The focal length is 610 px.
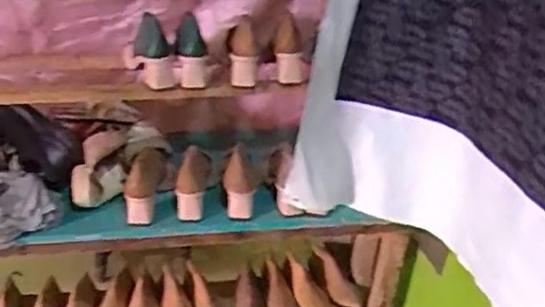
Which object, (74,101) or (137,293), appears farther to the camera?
(137,293)

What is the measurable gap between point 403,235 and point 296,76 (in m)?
0.440

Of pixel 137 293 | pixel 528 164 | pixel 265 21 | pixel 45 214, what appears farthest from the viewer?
pixel 137 293

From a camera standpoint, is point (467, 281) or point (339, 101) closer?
point (339, 101)

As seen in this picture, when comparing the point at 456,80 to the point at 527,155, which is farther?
the point at 456,80

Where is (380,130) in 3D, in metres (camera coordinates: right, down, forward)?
(0.228, -0.048, 1.304)

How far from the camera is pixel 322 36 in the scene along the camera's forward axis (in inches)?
46.87

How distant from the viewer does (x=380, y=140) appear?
1.324m

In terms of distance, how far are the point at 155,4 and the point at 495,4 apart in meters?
0.758

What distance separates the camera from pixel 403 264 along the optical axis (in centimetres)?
145.0

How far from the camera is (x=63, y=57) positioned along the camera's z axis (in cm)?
141.7

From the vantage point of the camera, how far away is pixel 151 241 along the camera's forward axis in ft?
3.943

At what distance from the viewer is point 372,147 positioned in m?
1.342

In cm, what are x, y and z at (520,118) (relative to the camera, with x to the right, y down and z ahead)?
(41.8, -5.8, 105.7)

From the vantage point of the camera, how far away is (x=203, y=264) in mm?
1910

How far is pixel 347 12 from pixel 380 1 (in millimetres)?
84

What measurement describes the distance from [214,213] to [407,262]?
49.4cm

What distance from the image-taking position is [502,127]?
3.586 feet

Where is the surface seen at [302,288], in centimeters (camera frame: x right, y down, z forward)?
(7.8, 35.6, 159.2)

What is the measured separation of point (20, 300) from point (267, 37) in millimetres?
907

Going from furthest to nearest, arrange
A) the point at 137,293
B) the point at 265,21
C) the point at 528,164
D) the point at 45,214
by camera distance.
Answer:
1. the point at 137,293
2. the point at 265,21
3. the point at 45,214
4. the point at 528,164

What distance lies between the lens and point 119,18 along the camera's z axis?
4.972 feet

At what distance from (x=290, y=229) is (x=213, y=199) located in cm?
17.5
